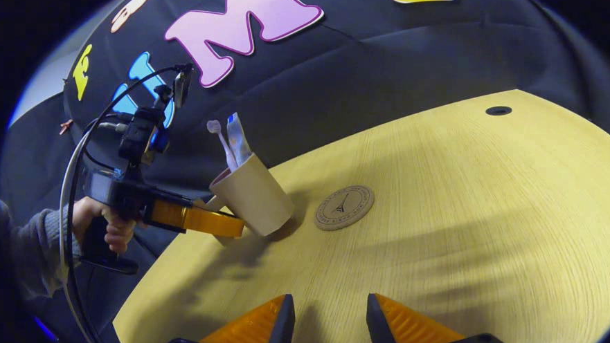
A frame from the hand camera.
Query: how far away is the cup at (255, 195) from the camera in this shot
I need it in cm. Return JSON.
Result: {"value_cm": 27.6}
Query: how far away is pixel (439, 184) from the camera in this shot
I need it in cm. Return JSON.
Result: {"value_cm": 22.9}
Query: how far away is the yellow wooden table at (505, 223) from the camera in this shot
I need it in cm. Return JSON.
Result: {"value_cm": 12.8}
